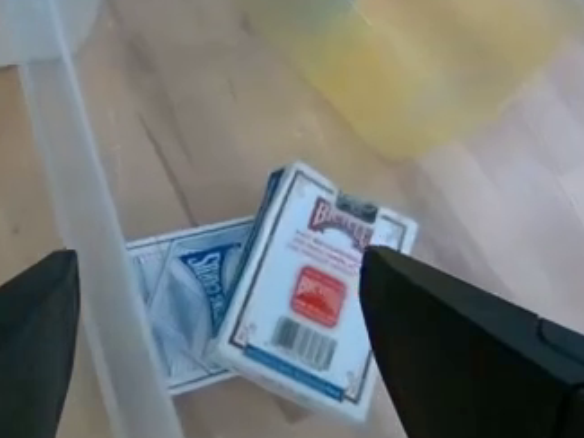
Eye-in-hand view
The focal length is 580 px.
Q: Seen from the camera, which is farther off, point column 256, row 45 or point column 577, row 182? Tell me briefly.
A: point column 577, row 182
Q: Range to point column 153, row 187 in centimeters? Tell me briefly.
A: Estimated at 28.0 centimeters.
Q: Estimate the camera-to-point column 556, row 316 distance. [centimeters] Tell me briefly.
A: It's roughly 34.4 centimeters from the lens.
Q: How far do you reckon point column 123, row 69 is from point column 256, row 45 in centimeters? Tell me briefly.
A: Straight line: 8.0 centimeters.
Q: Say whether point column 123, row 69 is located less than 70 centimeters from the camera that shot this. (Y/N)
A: Y
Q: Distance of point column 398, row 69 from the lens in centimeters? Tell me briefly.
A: 36.3 centimeters, roughly.
